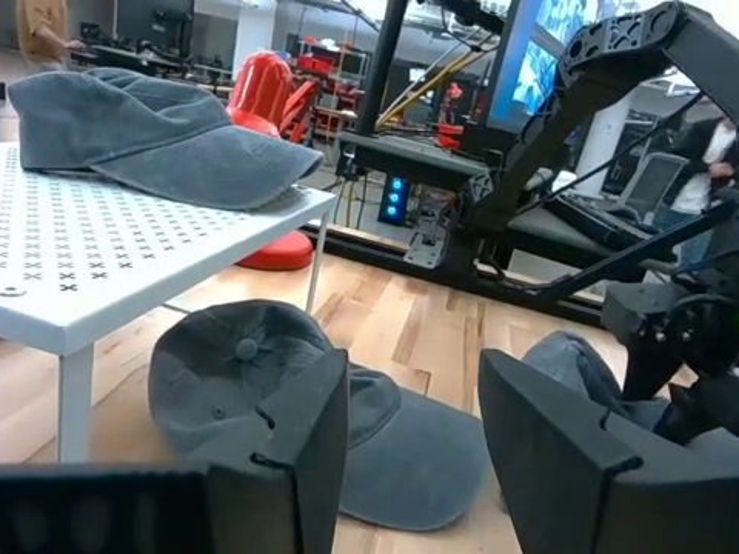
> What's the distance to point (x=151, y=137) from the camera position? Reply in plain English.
It's roughly 14.0 inches from the lens.
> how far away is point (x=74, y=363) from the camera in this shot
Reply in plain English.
7.5 inches from the camera.
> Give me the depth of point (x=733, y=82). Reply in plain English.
That's 15.4 inches.
